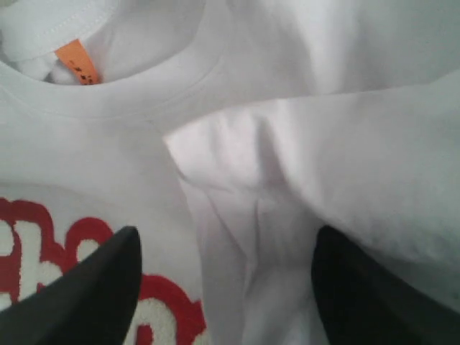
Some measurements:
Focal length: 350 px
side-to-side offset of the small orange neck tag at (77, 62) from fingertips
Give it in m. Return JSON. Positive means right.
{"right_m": -0.078}
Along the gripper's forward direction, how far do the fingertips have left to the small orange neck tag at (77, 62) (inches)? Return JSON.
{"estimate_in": 3.6}
